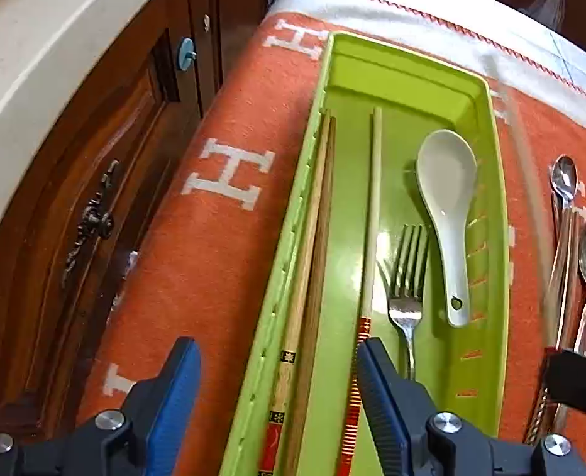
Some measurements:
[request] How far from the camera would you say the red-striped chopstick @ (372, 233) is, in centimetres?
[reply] 22.1 centimetres
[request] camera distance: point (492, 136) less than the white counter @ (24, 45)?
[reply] no
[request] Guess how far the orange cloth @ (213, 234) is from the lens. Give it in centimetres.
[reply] 21.5 centimetres
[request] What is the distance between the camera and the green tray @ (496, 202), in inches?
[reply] 7.9 inches
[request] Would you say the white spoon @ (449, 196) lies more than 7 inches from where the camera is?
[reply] yes
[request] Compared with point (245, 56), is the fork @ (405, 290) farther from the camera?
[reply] no
